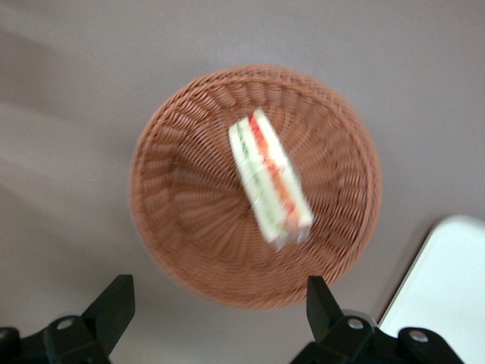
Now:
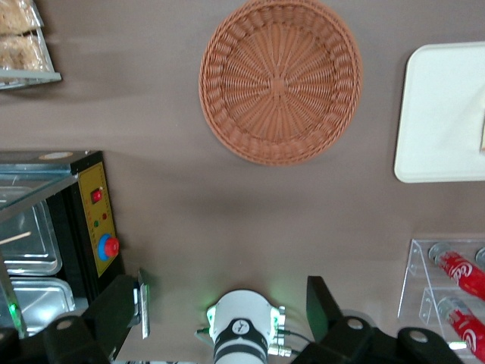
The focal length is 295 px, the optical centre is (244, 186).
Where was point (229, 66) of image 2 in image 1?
[197, 136]
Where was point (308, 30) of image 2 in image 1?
[323, 137]
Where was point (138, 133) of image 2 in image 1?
[32, 167]
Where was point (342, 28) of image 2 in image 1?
[371, 160]
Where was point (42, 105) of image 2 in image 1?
out of view
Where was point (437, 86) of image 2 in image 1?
[457, 274]
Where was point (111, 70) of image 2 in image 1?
[23, 65]
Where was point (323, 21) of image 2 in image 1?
[348, 138]
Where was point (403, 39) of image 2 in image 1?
[438, 200]
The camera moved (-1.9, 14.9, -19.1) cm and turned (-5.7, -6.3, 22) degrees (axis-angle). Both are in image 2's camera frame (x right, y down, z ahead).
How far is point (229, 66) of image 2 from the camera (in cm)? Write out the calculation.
Match in image 1: (197, 136)
Lens distortion: small
Corrected for the turn = (197, 136) rotated by (5.7, 6.3, -22) degrees = (208, 122)
Shift in y = 122 - 66 = 56 px
Pixels from centre = 122 - 186 = -64 px
Depth = (focal length · move down - pixels from centre · move ahead) / shift = (295 · 14.9 - (-64) · (-19.1)) / 56 = (4395.5 - 1222.4) / 56 = 3173.1 / 56 = 56.7 cm
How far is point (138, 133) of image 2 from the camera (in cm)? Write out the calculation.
Match in image 1: (32, 167)
Lens distortion: small
Corrected for the turn = (32, 167) rotated by (5.7, 6.3, -22) degrees = (80, 210)
Shift in y = 210 - 133 = 77 px
Pixels from centre = 210 - 186 = 24 px
Depth = (focal length · move down - pixels from centre · move ahead) / shift = (295 · 14.9 - 24 · (-19.1)) / 77 = (4395.5 - (-458.4)) / 77 = 4853.9 / 77 = 63.0 cm
